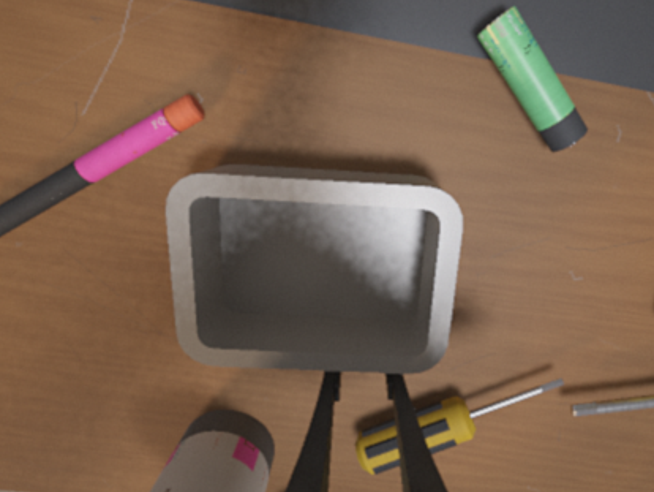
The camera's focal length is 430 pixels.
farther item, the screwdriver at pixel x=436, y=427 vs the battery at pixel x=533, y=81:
screwdriver
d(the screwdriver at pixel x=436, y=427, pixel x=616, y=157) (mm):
131
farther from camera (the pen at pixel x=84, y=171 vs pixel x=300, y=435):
pixel x=300, y=435
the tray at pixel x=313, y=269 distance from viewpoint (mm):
176
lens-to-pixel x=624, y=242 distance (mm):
164
